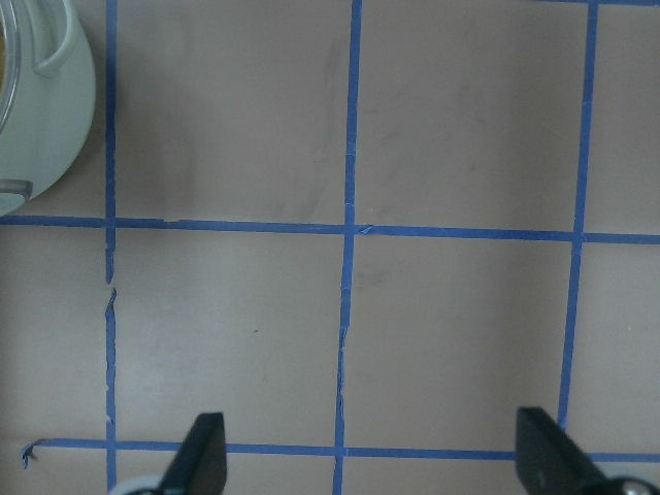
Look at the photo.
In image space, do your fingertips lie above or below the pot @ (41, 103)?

below

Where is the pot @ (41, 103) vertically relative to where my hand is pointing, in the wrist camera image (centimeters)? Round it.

up: 15 cm

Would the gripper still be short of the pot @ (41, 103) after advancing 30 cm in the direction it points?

no

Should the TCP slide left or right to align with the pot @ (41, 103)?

left

